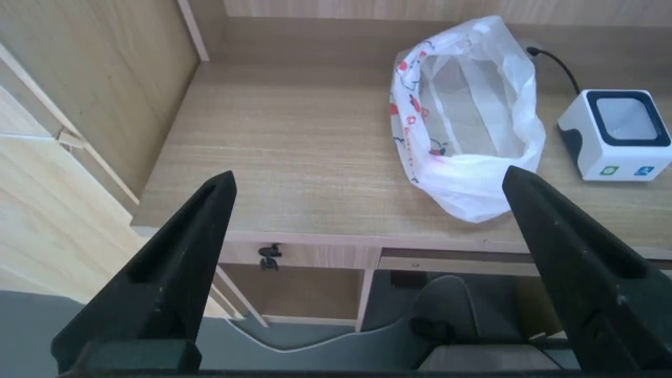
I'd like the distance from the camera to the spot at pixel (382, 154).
Approximately 497 mm

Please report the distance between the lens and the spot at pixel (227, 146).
Approximately 502 mm

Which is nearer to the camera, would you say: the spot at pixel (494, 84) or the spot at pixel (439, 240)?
The spot at pixel (439, 240)

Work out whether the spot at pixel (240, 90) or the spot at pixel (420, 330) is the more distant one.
The spot at pixel (420, 330)

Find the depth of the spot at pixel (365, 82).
Approximately 584 mm

